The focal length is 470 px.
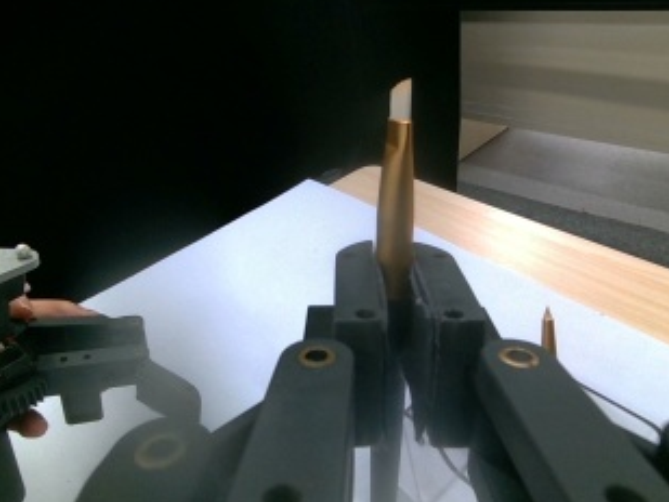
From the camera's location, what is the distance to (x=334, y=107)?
42.41 inches

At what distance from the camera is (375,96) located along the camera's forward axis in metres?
1.15

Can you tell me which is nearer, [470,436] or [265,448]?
[265,448]

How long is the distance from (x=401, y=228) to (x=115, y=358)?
193 mm

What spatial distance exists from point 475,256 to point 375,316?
1.231ft

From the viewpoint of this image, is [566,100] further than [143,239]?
Yes

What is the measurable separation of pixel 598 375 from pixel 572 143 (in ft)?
6.02

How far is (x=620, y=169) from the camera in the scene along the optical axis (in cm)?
165.4

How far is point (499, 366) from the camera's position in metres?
0.07

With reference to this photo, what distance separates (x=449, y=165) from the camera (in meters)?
1.43

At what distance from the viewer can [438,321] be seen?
7.5 centimetres

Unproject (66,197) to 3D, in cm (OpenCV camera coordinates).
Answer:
(-44.1, -8.8, 78.6)

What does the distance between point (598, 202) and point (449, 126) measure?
61.4 centimetres

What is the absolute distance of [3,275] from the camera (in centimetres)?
19.4

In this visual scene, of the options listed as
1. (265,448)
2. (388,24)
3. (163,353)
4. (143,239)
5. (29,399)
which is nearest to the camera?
(265,448)

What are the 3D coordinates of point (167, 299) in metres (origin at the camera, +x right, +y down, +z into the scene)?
(-0.166, 0.049, 0.475)

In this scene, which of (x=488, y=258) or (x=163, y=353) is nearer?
(x=163, y=353)

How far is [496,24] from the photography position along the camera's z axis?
1423 mm

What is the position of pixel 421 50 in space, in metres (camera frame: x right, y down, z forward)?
(0.222, -0.510, 1.187)

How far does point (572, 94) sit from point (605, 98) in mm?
93

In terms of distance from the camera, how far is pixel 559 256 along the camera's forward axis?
0.44 m

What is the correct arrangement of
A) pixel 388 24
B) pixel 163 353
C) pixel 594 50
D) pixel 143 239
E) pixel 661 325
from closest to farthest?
pixel 661 325 → pixel 163 353 → pixel 143 239 → pixel 388 24 → pixel 594 50

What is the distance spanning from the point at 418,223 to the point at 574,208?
1.25 metres
